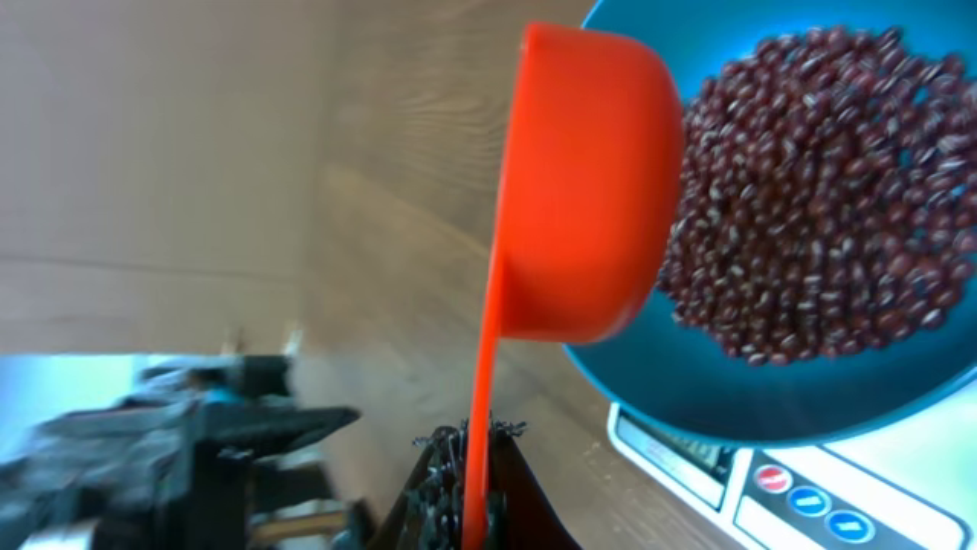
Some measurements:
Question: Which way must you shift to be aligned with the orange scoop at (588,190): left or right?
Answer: right

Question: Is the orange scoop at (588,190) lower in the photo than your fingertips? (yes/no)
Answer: no

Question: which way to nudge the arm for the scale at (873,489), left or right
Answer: right

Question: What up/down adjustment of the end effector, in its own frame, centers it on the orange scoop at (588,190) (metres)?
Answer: 0.047 up

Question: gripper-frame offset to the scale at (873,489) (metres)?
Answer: 0.138 right, 0.071 down, 0.056 forward

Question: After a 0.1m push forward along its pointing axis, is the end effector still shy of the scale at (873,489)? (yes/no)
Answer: no

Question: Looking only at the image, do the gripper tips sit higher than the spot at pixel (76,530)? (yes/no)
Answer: yes

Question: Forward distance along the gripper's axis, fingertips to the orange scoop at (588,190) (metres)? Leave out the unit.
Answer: 0.018

